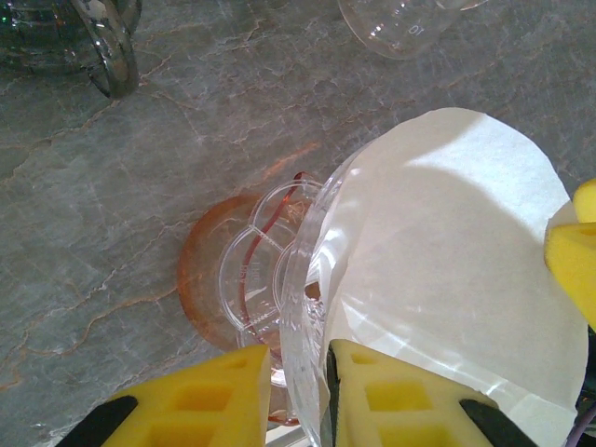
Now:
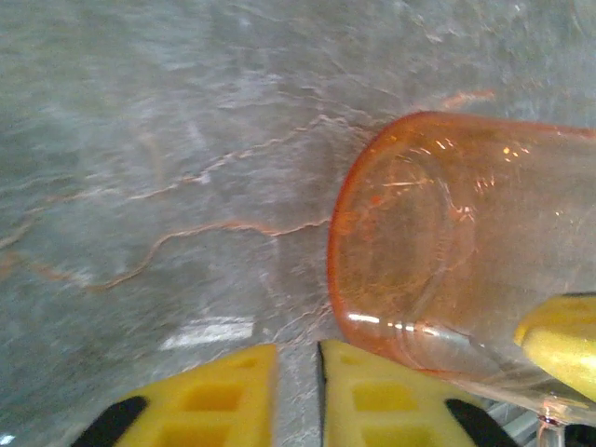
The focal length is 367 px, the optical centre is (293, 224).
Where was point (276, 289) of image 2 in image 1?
[168, 327]
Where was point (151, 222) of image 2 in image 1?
[83, 316]
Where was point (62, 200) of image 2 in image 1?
[39, 321]
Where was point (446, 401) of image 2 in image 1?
on the gripper
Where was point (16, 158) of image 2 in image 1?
[15, 311]
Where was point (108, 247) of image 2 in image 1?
[65, 333]
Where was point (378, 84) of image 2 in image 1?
[201, 190]
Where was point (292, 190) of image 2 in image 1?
[160, 272]
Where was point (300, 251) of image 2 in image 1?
[178, 302]
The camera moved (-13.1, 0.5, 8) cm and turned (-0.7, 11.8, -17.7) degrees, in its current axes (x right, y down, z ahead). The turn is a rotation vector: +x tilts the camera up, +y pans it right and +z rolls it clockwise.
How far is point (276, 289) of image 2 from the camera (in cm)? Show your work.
Same point in image 1: (168, 327)
Lens distortion: small
Without the rotation = (168, 327) rotated by (0.7, -11.8, 17.7) degrees = (49, 273)
Shift in x = 49 - 276 = -227 px
Pixels from centre = 49 - 293 = -244 px
Depth = (focal length × move right - pixels from centre × move ahead) / shift = (367 × (-13.1) - (-244) × 8) / (-227) = (-4807.7 - (-1952)) / (-227) = -2855.7 / (-227) = 12.6 cm
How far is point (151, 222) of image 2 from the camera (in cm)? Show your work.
Same point in image 1: (83, 316)
Lens distortion: small
Without the rotation = (83, 316) rotated by (0.7, -11.8, 17.7) degrees = (-53, 234)
Shift in x = -53 - 151 = -204 px
Pixels from centre = -53 - 293 = -346 px
Depth = (focal length × move right - pixels from centre × move ahead) / shift = (367 × (-13.1) - (-346) × 8) / (-204) = (-4807.7 - (-2768)) / (-204) = -2039.7 / (-204) = 10.0 cm
